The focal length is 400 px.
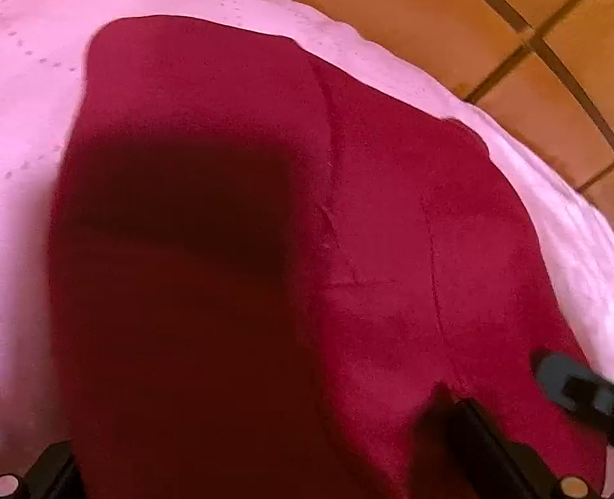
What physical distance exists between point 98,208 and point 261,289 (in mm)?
54

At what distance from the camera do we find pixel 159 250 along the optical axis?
0.348 feet

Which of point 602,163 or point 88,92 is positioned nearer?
point 88,92

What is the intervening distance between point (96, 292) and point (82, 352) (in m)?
0.017

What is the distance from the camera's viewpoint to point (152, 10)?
20.3 centimetres

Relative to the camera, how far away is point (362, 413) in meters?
0.108

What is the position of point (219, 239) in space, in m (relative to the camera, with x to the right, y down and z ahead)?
(-0.025, -0.003, 0.114)

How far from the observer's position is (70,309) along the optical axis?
0.296 feet

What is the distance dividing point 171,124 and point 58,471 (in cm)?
10.4

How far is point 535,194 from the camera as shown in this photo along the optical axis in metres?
0.416

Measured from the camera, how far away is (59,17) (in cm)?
16.1

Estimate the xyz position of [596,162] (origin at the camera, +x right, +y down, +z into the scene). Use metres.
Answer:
(0.517, -0.169, 0.567)

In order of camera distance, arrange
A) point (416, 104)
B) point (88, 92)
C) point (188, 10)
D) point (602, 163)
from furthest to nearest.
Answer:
point (602, 163)
point (416, 104)
point (188, 10)
point (88, 92)

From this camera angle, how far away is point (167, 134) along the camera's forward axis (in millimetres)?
117

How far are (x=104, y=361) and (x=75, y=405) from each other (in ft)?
0.044

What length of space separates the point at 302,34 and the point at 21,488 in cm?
32.1

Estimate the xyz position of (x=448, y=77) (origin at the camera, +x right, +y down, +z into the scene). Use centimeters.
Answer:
(18.2, -22.3, 45.9)

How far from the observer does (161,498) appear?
7.1 centimetres

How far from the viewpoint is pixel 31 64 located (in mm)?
138

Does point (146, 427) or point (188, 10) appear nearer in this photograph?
point (146, 427)

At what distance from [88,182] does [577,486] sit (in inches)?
5.95

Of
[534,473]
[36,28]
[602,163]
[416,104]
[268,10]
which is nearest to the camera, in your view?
[534,473]
